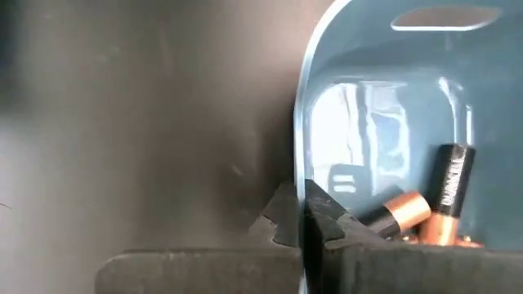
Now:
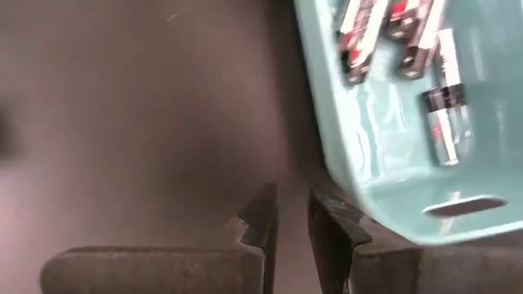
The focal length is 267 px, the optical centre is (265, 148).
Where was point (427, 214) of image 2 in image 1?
out of view
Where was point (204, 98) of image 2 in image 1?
out of view
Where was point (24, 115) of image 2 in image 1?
out of view
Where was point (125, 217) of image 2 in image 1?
out of view
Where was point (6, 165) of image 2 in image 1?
out of view
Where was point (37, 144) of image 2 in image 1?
out of view
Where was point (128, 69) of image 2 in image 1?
out of view
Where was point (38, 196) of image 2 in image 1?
out of view
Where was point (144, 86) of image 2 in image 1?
out of view
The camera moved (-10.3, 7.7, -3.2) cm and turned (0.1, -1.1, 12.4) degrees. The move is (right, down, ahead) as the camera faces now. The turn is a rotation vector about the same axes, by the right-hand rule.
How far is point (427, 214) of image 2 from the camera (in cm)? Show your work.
Match in image 1: out of view, so can't triangulate
Depth ≈ 13.5 cm
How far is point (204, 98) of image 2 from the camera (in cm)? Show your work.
Match in image 1: out of view, so can't triangulate
Depth ≈ 14.8 cm
